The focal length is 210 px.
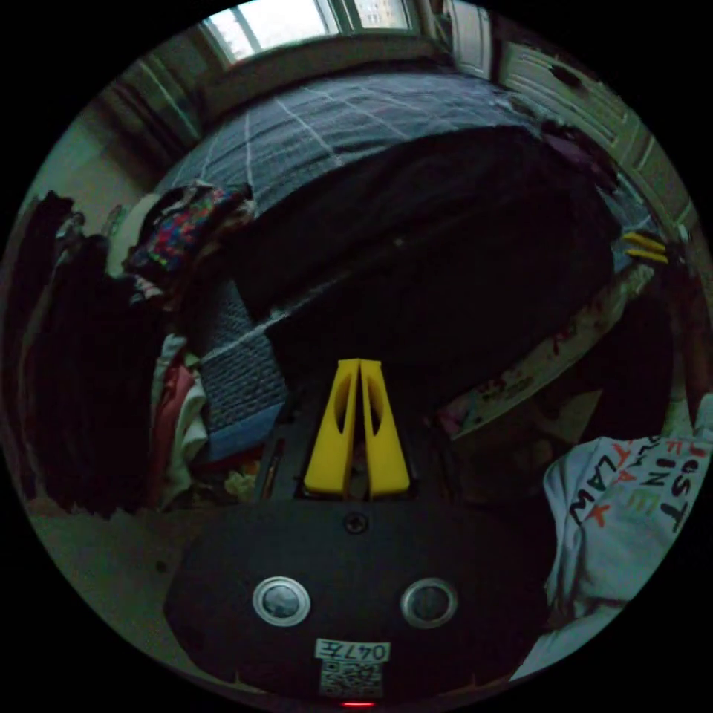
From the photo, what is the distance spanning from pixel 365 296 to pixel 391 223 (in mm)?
145

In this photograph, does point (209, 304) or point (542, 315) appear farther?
point (209, 304)

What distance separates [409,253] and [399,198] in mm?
134

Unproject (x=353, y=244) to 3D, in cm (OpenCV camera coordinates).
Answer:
(-0.8, -18.5, 29.6)

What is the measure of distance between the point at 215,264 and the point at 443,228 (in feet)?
1.348

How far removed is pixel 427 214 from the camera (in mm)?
291

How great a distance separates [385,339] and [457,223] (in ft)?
0.789

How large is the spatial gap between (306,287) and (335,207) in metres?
0.169

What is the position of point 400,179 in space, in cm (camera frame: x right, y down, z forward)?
(8.3, -36.3, 31.3)

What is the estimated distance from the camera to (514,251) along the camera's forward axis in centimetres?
26.4

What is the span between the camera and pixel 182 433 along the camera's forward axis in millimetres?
258

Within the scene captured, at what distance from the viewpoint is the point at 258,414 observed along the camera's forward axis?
277 mm

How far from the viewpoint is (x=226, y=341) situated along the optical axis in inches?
12.00

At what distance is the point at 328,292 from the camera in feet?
0.932

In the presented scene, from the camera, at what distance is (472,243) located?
0.272 meters

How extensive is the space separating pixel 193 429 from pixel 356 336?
0.986ft

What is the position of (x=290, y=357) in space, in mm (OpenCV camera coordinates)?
(-94, -8, 281)

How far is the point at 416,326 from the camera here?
0.880 feet

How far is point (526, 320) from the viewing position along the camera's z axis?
0.255 meters
